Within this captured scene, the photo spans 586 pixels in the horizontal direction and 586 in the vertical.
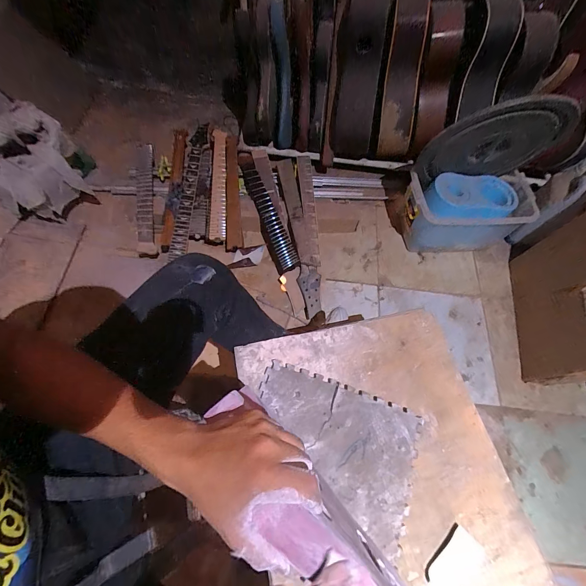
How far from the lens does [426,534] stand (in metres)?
0.508

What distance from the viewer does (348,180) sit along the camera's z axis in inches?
51.37

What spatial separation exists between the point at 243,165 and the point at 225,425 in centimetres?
117.6

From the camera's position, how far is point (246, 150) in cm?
124.7

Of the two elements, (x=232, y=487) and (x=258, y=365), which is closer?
(x=232, y=487)

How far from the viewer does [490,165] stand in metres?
1.039

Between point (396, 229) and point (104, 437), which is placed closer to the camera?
point (104, 437)

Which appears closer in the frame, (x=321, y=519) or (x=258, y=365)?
(x=321, y=519)

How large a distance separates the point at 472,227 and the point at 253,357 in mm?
933

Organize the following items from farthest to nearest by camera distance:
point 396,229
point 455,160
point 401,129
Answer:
point 396,229 → point 401,129 → point 455,160

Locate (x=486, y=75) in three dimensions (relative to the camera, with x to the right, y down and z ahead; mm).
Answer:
(649, -729, 1012)

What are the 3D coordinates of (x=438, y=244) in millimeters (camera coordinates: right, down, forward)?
(554, -186, 1154)

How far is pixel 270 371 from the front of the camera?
0.591m

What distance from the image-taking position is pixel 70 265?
42.46 inches

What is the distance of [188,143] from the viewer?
1.213 metres

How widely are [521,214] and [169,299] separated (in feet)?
3.836

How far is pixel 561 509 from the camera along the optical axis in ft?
2.880

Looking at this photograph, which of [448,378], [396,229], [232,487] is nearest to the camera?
[232,487]

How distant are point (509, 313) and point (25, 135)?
1.749 meters

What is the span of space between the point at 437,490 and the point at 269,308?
0.699 metres

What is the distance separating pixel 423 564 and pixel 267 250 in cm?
92.7

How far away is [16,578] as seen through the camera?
0.898ft

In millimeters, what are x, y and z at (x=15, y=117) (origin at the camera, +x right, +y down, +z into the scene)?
(-858, -543, 933)
